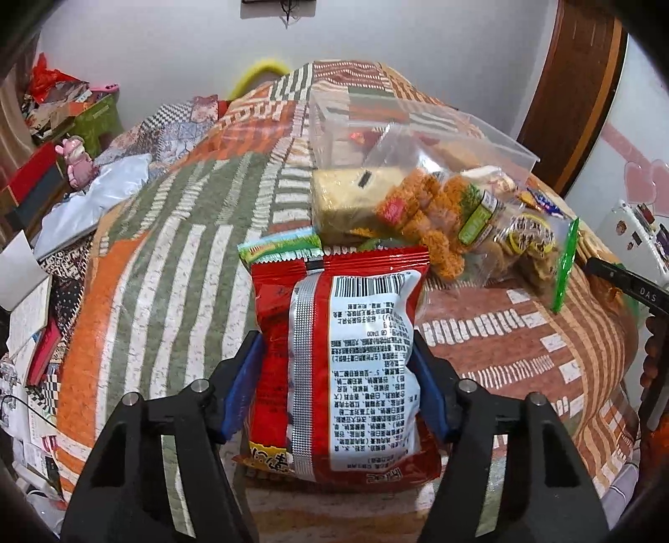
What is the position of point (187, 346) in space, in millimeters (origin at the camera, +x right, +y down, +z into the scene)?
(-87, 45, 129)

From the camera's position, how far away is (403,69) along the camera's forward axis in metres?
1.256

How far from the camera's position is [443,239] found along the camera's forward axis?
150 millimetres

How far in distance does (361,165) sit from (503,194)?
130 millimetres

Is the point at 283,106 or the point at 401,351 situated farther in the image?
the point at 283,106

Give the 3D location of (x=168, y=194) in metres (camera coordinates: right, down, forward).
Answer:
(-0.182, -0.082, 0.230)

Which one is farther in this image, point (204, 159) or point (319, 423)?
point (204, 159)

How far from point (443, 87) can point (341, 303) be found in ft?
6.553

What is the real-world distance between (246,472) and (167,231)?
176 mm

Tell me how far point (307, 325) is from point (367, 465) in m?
0.058

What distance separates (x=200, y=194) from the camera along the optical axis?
8.11 inches

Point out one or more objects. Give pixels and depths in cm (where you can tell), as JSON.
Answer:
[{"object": "clear plastic bin", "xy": [418, 125]}, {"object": "striped patchwork blanket", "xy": [167, 259], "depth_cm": 16.0}, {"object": "green packet", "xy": [280, 249], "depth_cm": 16.4}, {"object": "wooden door", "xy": [581, 84]}, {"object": "yellow cake block", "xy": [347, 201], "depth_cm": 16.9}, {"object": "red snack bag", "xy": [339, 359], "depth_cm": 8.7}]

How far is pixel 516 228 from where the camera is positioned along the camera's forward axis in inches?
5.43

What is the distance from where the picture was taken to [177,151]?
0.693 meters

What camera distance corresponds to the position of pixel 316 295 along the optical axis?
10.2 centimetres

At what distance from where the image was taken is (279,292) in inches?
4.50

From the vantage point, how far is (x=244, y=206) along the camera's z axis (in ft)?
0.705

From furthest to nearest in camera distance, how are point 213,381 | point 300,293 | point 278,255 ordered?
point 278,255
point 300,293
point 213,381
